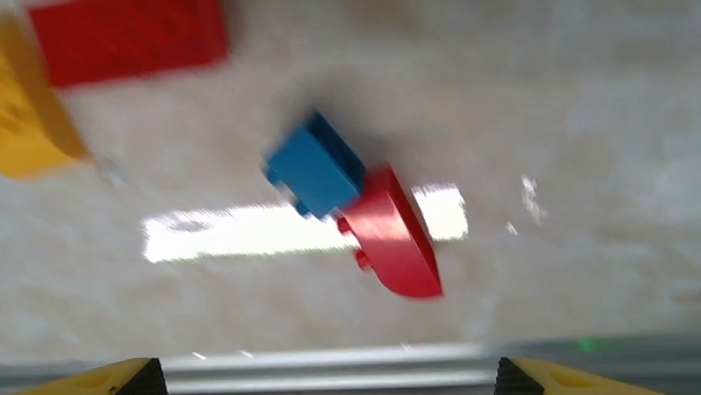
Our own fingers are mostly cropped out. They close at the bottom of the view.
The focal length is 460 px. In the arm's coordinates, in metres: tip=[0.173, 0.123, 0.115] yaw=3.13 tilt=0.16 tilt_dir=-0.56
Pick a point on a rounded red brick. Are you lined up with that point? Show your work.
Rounded red brick: pixel (397, 235)
Where the gripper would land: (359, 229)
Offset right in the image: about 0.014 m
Offset up in the image: about -0.002 m
Image right, in the arm's axes = (cos(yaw), sin(yaw)) = (cos(3.13), sin(3.13)) = (-1.000, 0.012)
Image up, in the arm's axes = (-sin(yaw), cos(yaw)) = (-0.012, -1.000)
Move = offset right * image right + offset up * image up = 0.014 * (-1.000, 0.012) + (-0.002) * (-0.012, -1.000) = (-0.014, 0.002) m
Goal = tip + move = (0.173, 0.123) + (-0.014, 0.002) = (0.159, 0.125) m
Distance to move = sqrt((-0.014)^2 + 0.002^2) = 0.014 m
Lined up (within 0.02 m)? 0.014 < 0.02, so yes
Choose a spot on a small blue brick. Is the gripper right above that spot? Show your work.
Small blue brick: pixel (314, 167)
Where the gripper would land: (359, 229)
Offset right in the image: about -0.015 m
Offset up in the image: about 0.023 m
Image right, in the arm's axes = (cos(yaw), sin(yaw)) = (cos(3.13), sin(3.13)) = (-1.000, 0.012)
Image up, in the arm's axes = (-sin(yaw), cos(yaw)) = (-0.012, -1.000)
Move = offset right * image right + offset up * image up = -0.015 * (-1.000, 0.012) + 0.023 * (-0.012, -1.000) = (0.015, -0.023) m
Goal = tip + move = (0.173, 0.123) + (0.015, -0.023) = (0.188, 0.100) m
Distance to move = sqrt(0.015^2 + (-0.023)^2) = 0.027 m
Lined up (within 0.02 m)? 0.027 >= 0.02, so no
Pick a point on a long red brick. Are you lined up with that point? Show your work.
Long red brick: pixel (132, 27)
Where the gripper would land: (359, 229)
Offset right in the image: about -0.080 m
Offset up in the image: about 0.068 m
Image right, in the arm's axes = (cos(yaw), sin(yaw)) = (cos(3.13), sin(3.13)) = (-1.000, 0.012)
Image up, in the arm's axes = (-sin(yaw), cos(yaw)) = (-0.012, -1.000)
Move = offset right * image right + offset up * image up = -0.080 * (-1.000, 0.012) + 0.068 * (-0.012, -1.000) = (0.079, -0.069) m
Goal = tip + move = (0.173, 0.123) + (0.079, -0.069) = (0.252, 0.054) m
Distance to move = sqrt(0.079^2 + (-0.069)^2) = 0.105 m
Lined up (within 0.02 m)? 0.105 >= 0.02, so no
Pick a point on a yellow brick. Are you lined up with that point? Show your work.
Yellow brick: pixel (8, 98)
Where the gripper would land: (359, 229)
Offset right in the image: about -0.135 m
Offset up in the image: about 0.043 m
Image right, in the arm's axes = (cos(yaw), sin(yaw)) = (cos(3.13), sin(3.13)) = (-1.000, 0.012)
Image up, in the arm's axes = (-sin(yaw), cos(yaw)) = (-0.012, -1.000)
Move = offset right * image right + offset up * image up = -0.135 * (-1.000, 0.012) + 0.043 * (-0.012, -1.000) = (0.134, -0.045) m
Goal = tip + move = (0.173, 0.123) + (0.134, -0.045) = (0.307, 0.078) m
Distance to move = sqrt(0.134^2 + (-0.045)^2) = 0.141 m
Lined up (within 0.02 m)? 0.141 >= 0.02, so no
